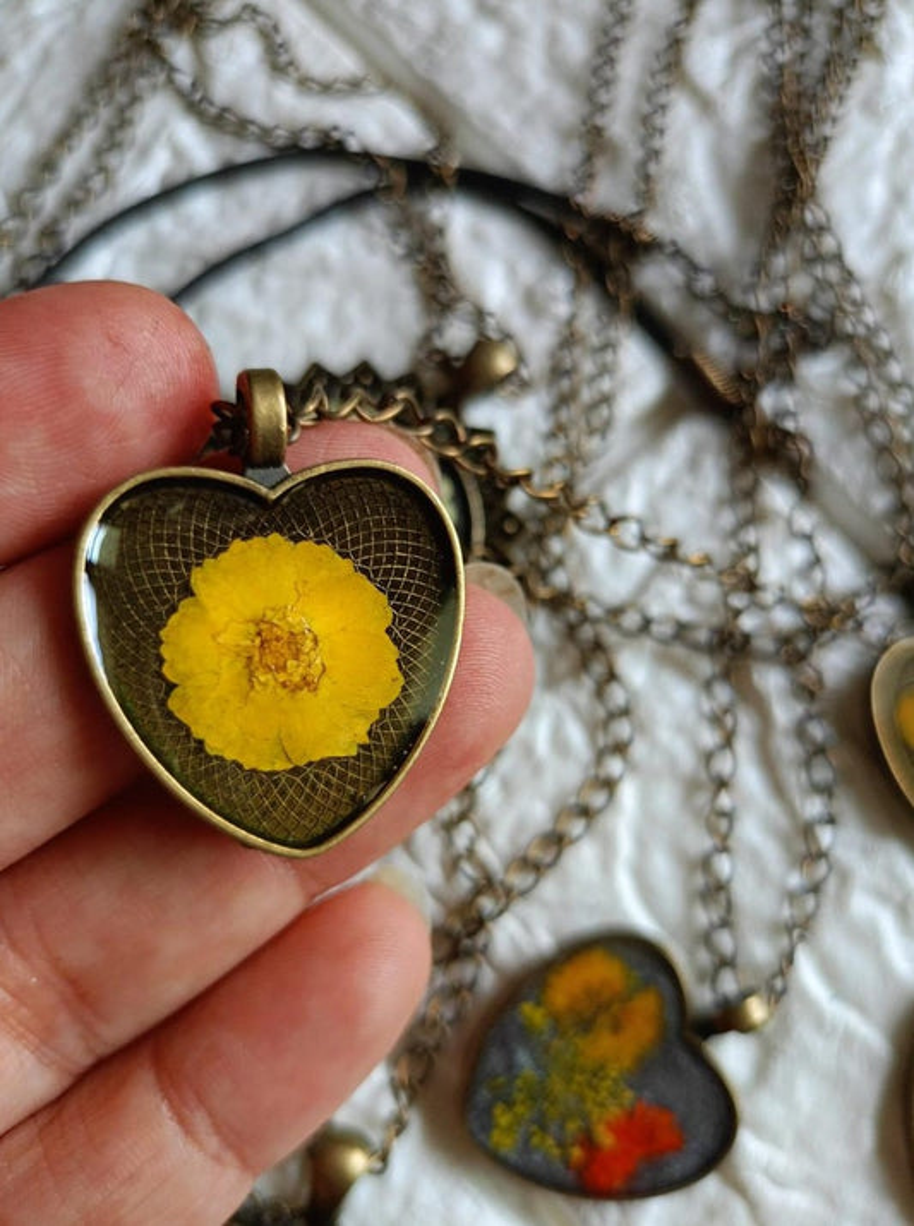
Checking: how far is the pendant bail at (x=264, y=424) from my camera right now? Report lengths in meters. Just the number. 0.137
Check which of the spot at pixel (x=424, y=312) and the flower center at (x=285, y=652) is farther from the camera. spot at pixel (x=424, y=312)
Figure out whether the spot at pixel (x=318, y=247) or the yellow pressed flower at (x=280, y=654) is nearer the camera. yellow pressed flower at (x=280, y=654)
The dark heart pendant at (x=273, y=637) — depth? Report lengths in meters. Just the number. 0.138
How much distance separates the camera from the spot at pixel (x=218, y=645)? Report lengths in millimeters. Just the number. 137
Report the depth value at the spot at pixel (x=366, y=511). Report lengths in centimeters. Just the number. 14.1
